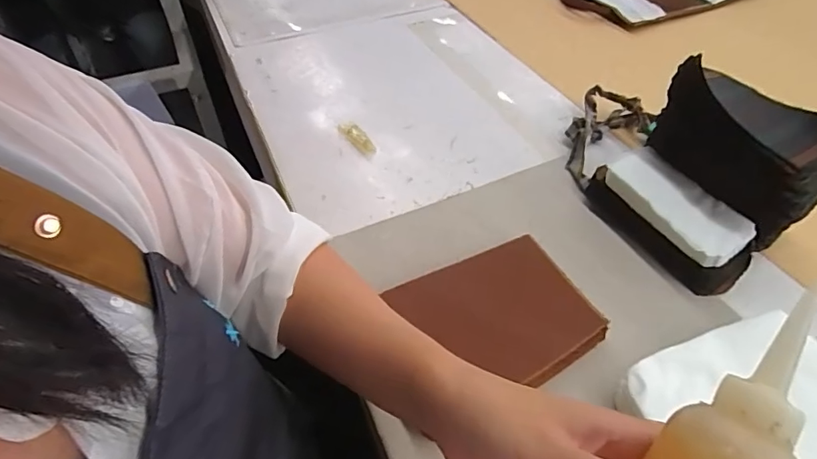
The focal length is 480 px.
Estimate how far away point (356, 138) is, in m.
0.672
